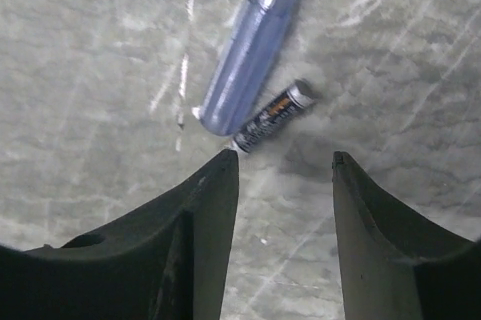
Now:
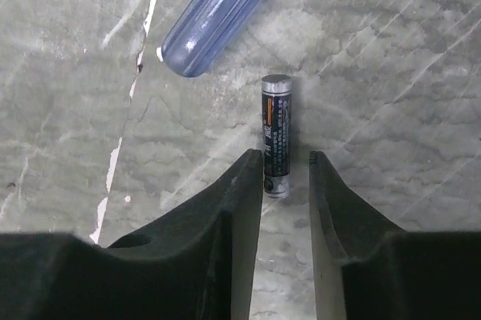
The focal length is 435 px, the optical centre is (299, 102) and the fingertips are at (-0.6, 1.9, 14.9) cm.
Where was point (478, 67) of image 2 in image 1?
[475, 91]
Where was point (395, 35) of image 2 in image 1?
[390, 72]
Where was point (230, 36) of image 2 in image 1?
[251, 94]
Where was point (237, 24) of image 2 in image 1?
[254, 83]
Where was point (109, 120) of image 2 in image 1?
[164, 172]
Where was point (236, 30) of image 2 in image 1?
[255, 88]
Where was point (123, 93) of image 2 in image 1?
[171, 148]
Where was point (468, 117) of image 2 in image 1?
[474, 139]
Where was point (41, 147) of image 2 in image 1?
[116, 199]
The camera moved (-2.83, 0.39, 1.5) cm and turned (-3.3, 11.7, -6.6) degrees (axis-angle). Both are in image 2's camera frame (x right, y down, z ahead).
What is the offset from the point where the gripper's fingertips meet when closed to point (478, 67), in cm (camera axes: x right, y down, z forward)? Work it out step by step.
In image 1: (475, 91)
Lens distortion: small
With the camera's turn undone = (475, 91) rotated by (3.3, -11.7, 6.6) degrees = (380, 81)
Parallax in x = 380 − 478 = -98 px
Pixels from centre = 380 − 299 = 81 px
Depth = (focal length × move right − pixels from centre × move ahead) / parallax = (435 × (-2.83) − 81 × 1.5) / (-98) = (-1231.05 − 121.5) / (-98) = -1352.55 / (-98) = 13.8 cm
Right of the camera = (x − centre x) × depth / focal length = (478 − 299) × 13.8 / 435 = 5.7 cm
Down from the camera = (y − centre y) × depth / focal length = (67 − 102) × 13.8 / 435 = -1.1 cm
Offset = (right, down, depth) − fingertips = (5.7, -1.1, 13.8) − (-0.6, 1.9, 14.9) = (6.3, -3.0, -1.1) cm
Would closing now pinch that exact spot? no
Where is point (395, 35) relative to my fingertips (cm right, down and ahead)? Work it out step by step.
In image 1: (390, 72)
Lens distortion: small
With the camera's turn undone = (390, 72) rotated by (3.3, -11.7, 6.6) degrees = (304, 53)
Parallax in x = 304 − 395 = -91 px
Pixels from centre = 304 − 299 = 5 px
Depth = (focal length × move right − pixels from centre × move ahead) / parallax = (435 × (-2.83) − 5 × 1.5) / (-91) = (-1231.05 − 7.5) / (-91) = -1238.55 / (-91) = 13.6 cm
Right of the camera = (x − centre x) × depth / focal length = (395 − 299) × 13.6 / 435 = 3.0 cm
Down from the camera = (y − centre y) × depth / focal length = (35 − 102) × 13.6 / 435 = -2.1 cm
Offset = (right, down, depth) − fingertips = (3.0, -2.1, 13.6) − (-0.6, 1.9, 14.9) = (3.6, -4.0, -1.3) cm
Would closing now pinch that exact spot? no
